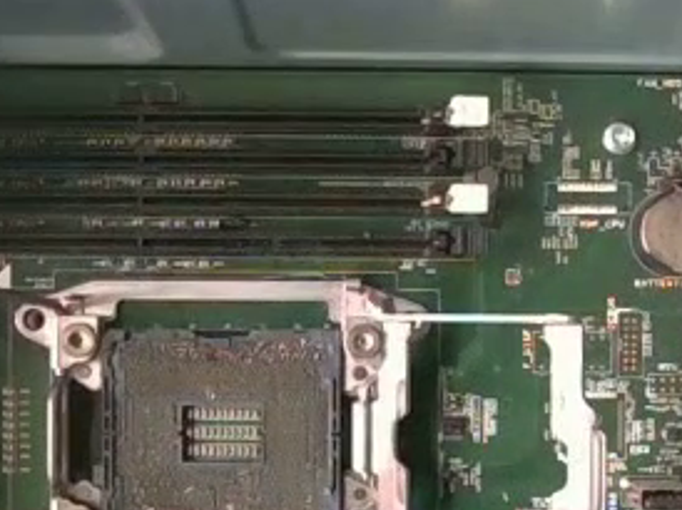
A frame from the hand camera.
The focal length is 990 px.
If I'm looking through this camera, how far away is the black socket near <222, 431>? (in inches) Close to 9.6 inches.
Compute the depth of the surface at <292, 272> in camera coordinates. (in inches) Roughly 9.8 inches.
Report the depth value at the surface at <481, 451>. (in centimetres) Around 24.6 centimetres.
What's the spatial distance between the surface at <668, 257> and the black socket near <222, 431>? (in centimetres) Looks like 11.9 centimetres.
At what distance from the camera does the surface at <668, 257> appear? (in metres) Close to 0.243 metres.
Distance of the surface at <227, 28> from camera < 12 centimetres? No.
